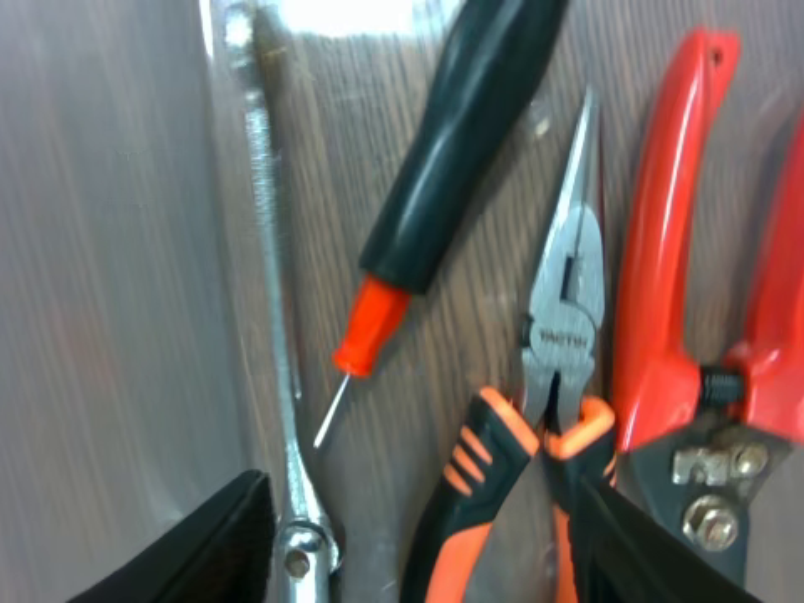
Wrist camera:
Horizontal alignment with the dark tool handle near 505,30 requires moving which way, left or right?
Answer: Hmm, right.
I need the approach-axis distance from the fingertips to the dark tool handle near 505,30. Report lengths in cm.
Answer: About 5.8 centimetres.
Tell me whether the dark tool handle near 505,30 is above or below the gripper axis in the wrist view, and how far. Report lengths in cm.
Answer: Move 7.5 centimetres up.
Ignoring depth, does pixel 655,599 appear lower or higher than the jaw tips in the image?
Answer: In the image, pixel 655,599 appears lower than the jaw tips.
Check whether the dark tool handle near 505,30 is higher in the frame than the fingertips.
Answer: Yes.
